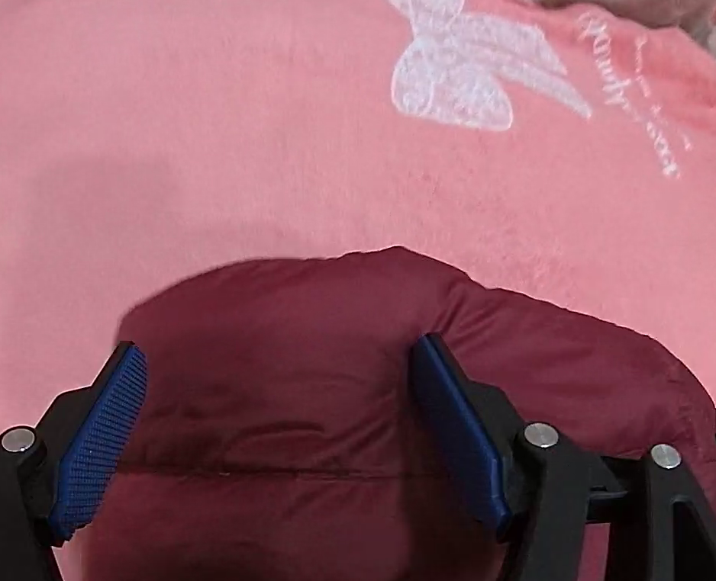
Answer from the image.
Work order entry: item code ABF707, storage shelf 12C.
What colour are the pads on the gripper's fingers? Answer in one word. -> Blue
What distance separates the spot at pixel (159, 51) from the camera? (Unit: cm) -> 31.9
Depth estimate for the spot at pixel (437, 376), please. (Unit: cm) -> 10.4
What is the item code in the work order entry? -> The item code is ABF707.
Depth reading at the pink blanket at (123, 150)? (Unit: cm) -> 27.3
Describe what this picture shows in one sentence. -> A gripper with blue pads on its fingers is positioned over a dark red, puffy quilted item lying on a pink fabric surface with a white printed design.
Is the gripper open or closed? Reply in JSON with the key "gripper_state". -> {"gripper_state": "open"}
